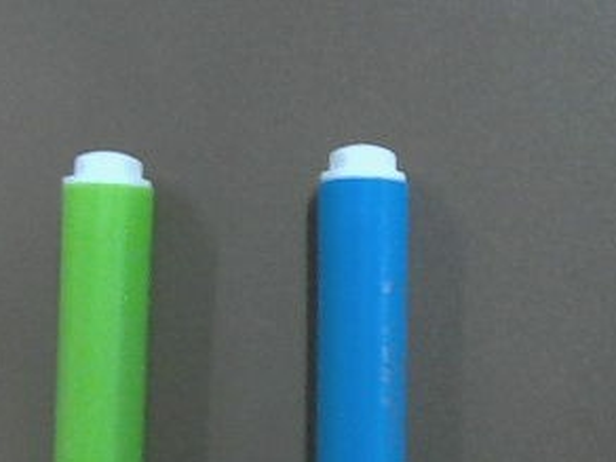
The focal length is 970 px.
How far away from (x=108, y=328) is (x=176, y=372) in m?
0.015

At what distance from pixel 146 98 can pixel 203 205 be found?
2.2 centimetres

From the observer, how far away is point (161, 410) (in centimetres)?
17.4

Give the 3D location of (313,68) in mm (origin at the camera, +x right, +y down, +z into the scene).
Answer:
(1, -29, 174)

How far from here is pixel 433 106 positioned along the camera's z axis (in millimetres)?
171

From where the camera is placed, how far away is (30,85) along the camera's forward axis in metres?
0.181

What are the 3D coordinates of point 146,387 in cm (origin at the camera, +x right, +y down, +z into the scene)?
(-2.8, 2.8, 17.4)

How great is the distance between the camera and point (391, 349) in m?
0.158

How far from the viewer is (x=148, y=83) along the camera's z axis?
178 millimetres

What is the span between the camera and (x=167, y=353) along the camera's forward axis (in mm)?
174

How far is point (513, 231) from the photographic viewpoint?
16.7 cm

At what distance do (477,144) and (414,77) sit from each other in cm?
1.6

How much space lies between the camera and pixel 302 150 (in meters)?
0.173

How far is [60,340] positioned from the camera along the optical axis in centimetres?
17.7

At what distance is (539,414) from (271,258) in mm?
54

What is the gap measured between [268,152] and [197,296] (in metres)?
0.028

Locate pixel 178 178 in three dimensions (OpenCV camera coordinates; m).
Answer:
(-0.023, -0.009, 0.176)
